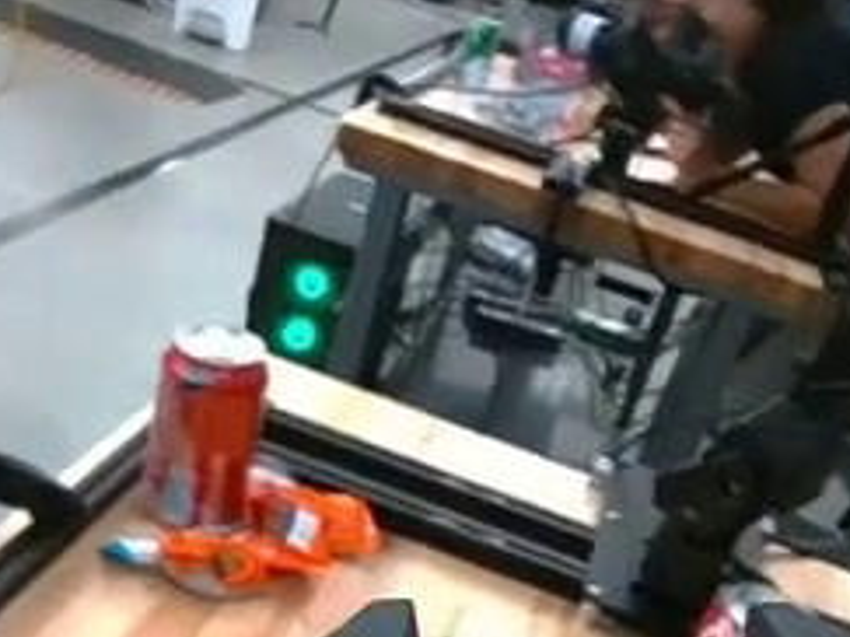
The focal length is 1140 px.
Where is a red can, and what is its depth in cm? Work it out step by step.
Location: (208, 425)
Edge pixels: (188, 526), (223, 330)
Size in pixels = √((223 - 188)² + (526 - 330)²) = 199 px
Physical size ≈ 12.4 cm
Distance from the camera = focal length × physical size / size in pixels = 1140 × 12.4 / 199 = 71.0 cm
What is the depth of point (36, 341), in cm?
261.2
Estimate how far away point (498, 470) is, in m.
0.903
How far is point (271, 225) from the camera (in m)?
2.305
